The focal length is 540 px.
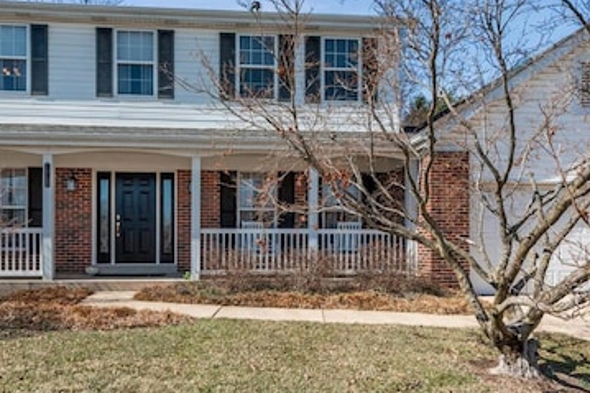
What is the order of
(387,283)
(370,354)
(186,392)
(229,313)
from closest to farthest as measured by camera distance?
1. (186,392)
2. (370,354)
3. (229,313)
4. (387,283)

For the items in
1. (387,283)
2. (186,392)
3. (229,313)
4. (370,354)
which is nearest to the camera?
(186,392)

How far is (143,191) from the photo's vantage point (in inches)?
452

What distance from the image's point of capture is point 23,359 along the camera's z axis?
17.3ft

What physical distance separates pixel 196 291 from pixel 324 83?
17.3ft

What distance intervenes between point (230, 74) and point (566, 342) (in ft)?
25.4

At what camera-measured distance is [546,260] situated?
4.96m

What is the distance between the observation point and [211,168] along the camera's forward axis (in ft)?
36.2

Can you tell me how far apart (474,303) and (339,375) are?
59.0 inches

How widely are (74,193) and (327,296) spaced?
571 centimetres

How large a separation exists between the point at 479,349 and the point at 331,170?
2754 millimetres

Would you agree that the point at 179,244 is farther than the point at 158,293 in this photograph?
Yes

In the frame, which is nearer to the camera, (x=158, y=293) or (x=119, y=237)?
(x=158, y=293)

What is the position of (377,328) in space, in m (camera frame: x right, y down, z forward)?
(1.06, 1.73, 7.14)

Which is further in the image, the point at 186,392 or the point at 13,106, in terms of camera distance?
the point at 13,106

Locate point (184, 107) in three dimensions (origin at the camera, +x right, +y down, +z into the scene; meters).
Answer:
(-2.37, -1.89, 11.34)

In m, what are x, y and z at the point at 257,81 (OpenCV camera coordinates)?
(-0.84, -2.46, 11.50)

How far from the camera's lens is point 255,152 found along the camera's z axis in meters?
10.5

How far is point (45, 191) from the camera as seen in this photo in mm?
9527

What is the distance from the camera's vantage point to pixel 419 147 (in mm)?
10095

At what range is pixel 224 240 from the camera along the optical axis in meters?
10.7

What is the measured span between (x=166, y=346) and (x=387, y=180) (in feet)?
25.0

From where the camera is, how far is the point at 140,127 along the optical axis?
1089cm
